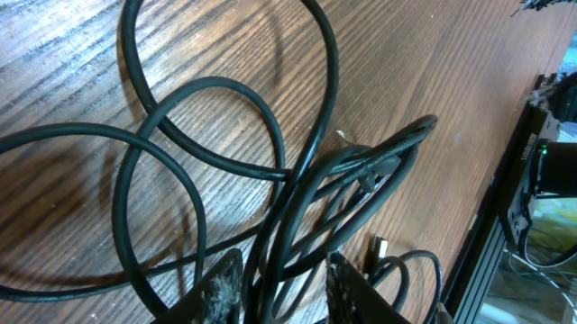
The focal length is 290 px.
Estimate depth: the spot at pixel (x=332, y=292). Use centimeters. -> 8.5 centimeters
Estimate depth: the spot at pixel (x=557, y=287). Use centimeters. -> 105.6 centimeters
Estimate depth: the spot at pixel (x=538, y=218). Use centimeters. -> 126.6 centimeters
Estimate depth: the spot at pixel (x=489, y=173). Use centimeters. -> 34.8 centimeters
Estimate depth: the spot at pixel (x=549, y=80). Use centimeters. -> 41.0 centimeters
